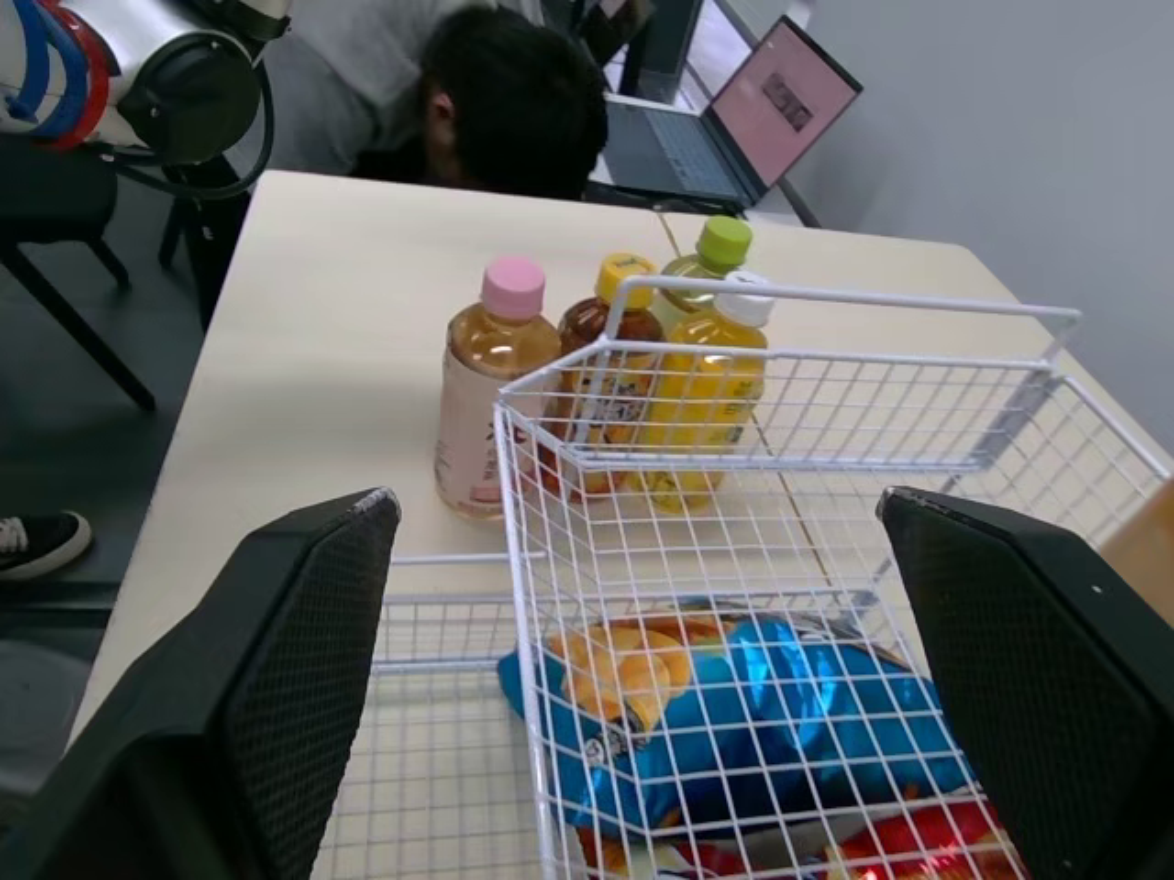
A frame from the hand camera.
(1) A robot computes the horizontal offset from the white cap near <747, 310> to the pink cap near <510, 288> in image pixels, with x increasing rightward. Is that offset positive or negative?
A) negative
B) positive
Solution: A
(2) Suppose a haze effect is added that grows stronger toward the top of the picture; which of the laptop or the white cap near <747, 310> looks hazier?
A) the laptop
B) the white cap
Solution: A
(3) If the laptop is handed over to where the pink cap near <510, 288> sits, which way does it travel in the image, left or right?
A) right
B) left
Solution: B
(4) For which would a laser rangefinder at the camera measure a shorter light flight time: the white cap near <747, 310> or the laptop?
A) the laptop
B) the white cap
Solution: B
